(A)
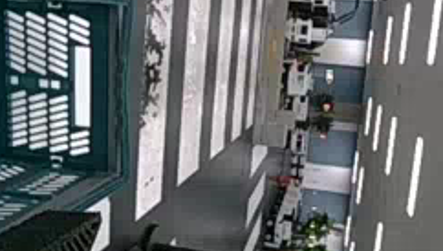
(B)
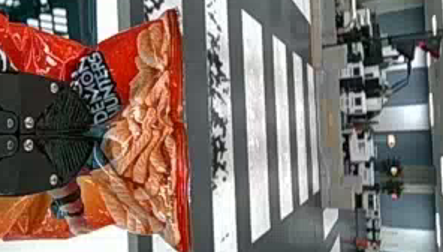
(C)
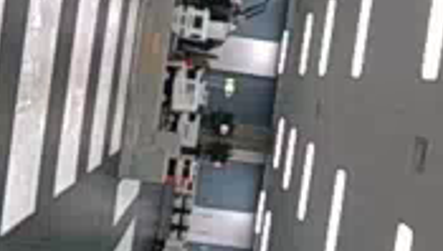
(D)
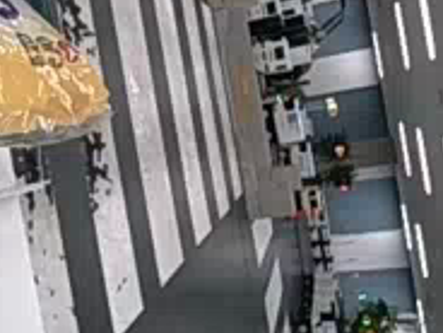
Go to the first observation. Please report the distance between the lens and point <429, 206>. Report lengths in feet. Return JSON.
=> {"value_ft": 17.3}
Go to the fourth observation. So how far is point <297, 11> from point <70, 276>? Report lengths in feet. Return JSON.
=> {"value_ft": 27.6}
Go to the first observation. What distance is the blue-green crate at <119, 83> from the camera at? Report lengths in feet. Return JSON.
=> {"value_ft": 1.4}
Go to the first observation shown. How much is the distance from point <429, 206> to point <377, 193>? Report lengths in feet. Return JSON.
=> {"value_ft": 13.7}
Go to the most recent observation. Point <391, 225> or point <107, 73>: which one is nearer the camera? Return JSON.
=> {"value": "point <107, 73>"}
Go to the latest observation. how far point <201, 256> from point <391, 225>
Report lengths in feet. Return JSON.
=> {"value_ft": 39.5}
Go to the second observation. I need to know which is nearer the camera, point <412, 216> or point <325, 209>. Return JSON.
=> {"value": "point <325, 209>"}
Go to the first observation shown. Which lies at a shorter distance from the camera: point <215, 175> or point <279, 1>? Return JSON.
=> {"value": "point <215, 175>"}
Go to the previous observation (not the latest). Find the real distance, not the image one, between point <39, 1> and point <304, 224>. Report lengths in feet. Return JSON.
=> {"value_ft": 20.2}
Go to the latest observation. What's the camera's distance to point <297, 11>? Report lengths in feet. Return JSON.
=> {"value_ft": 31.6}
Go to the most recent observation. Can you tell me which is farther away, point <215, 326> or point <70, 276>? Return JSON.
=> {"value": "point <215, 326>"}
